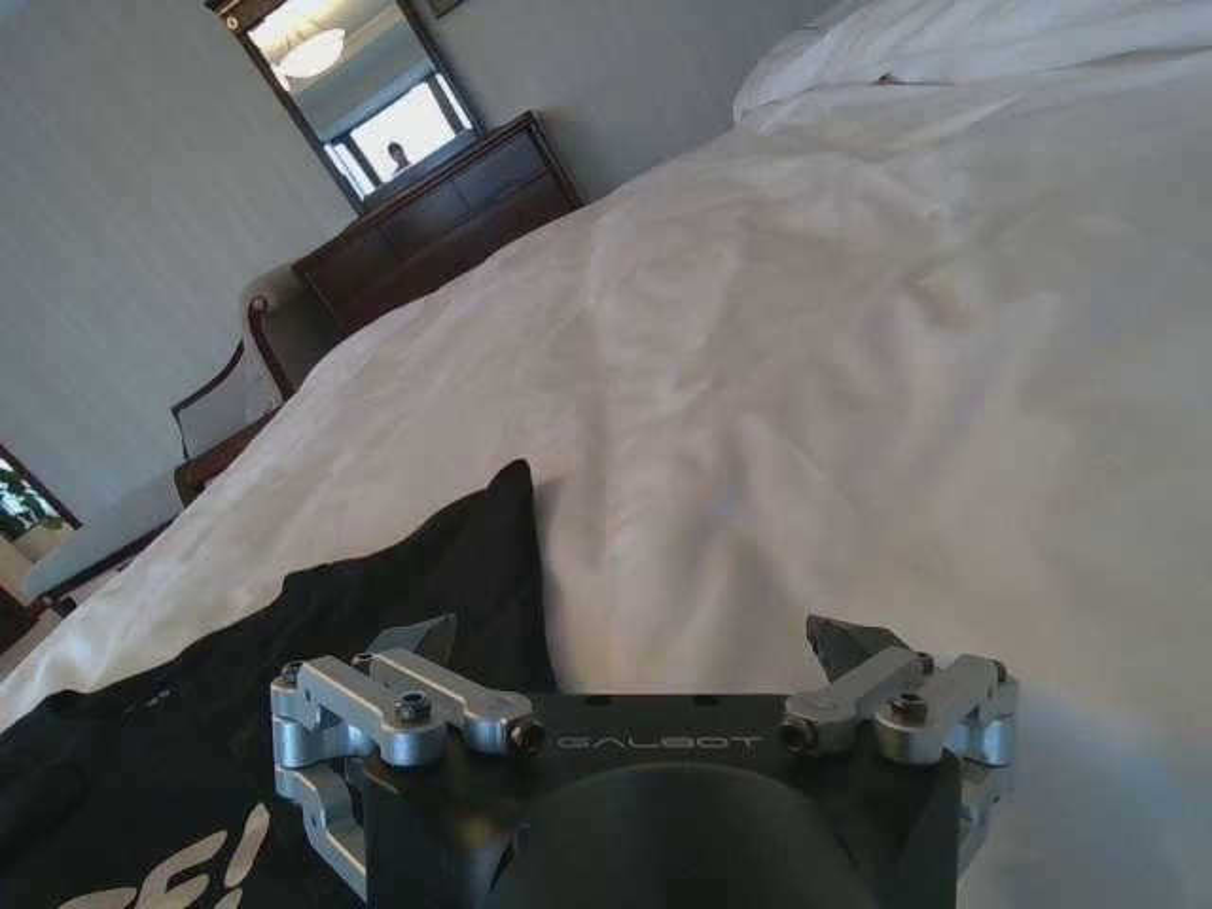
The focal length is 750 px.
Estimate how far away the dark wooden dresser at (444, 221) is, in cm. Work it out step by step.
True size: about 112.7 cm
Opposite edges: (318, 295), (554, 158)
Apparent size = sqrt((554 - 318)^2 + (295 - 158)^2) = 273 px
Distance from the camera = focal length * true size / apparent size = 750 * 112.7 / 273 = 309.6 cm
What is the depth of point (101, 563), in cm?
332.5
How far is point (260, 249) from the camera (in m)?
3.467
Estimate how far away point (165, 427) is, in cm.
383.6
